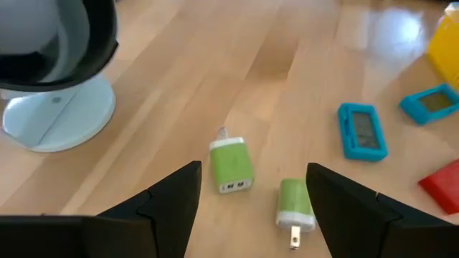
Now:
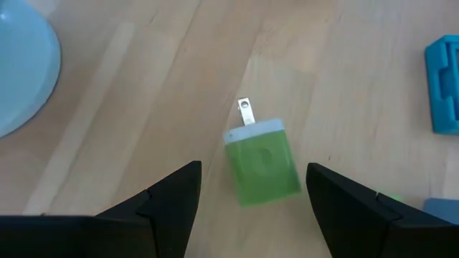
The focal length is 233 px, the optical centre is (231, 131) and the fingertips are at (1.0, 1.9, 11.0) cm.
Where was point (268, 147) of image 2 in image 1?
[235, 151]
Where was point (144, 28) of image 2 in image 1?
[167, 92]
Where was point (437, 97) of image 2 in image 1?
[344, 135]
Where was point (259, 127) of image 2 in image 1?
[230, 140]
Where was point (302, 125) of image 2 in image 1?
[261, 150]
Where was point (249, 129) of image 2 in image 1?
[224, 141]
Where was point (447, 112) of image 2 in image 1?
[348, 144]
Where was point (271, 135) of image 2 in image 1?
[237, 146]
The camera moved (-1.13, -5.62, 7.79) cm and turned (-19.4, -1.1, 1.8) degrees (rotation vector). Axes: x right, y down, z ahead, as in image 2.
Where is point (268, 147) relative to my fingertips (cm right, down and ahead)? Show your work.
Same point in image 1: (235, 151)
Lens distortion: small
With the camera's turn undone = (235, 151) rotated by (19.4, 1.1, -1.8) degrees = (239, 71)
Parallax in y = 71 - 147 = -76 px
Pixels from centre = 71 - 131 = -60 px
Depth = (focal length * move down - pixels from centre * move ahead) / parallax = (233 * (-5.62) - (-60) * 7.79) / (-76) = (-1309.46 - (-467.4)) / (-76) = -842.06 / (-76) = 11.1 cm
Right of the camera = (x - centre x) * depth / focal length = (268 - 231) * 11.1 / 233 = 1.8 cm
Down from the camera = (y - centre y) * depth / focal length = (147 - 131) * 11.1 / 233 = 0.8 cm
Offset = (right, down, depth) - fingertips = (1.8, 0.8, 11.1) - (1.0, 1.9, 11.0) = (0.8, -1.1, 0.1) cm
Would closing now pinch that exact spot? maybe
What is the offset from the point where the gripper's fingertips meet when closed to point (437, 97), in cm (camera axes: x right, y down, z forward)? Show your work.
Same point in image 1: (344, 135)
Lens distortion: small
With the camera's turn undone = (344, 135) rotated by (19.4, 1.1, -1.8) degrees = (355, 49)
Parallax in x = 355 - 437 = -82 px
Pixels from centre = 355 - 231 = 124 px
Depth = (focal length * move right - pixels from centre * move ahead) / parallax = (233 * (-1.13) - 124 * 7.79) / (-82) = (-263.29 - 965.96) / (-82) = -1229.25 / (-82) = 15.0 cm
Right of the camera = (x - centre x) * depth / focal length = (437 - 231) * 15.0 / 233 = 13.3 cm
Down from the camera = (y - centre y) * depth / focal length = (97 - 131) * 15.0 / 233 = -2.2 cm
Offset = (right, down, depth) - fingertips = (13.3, -2.2, 15.0) - (1.0, 1.9, 11.0) = (12.3, -4.1, 4.0) cm
Would closing now pinch that exact spot? no
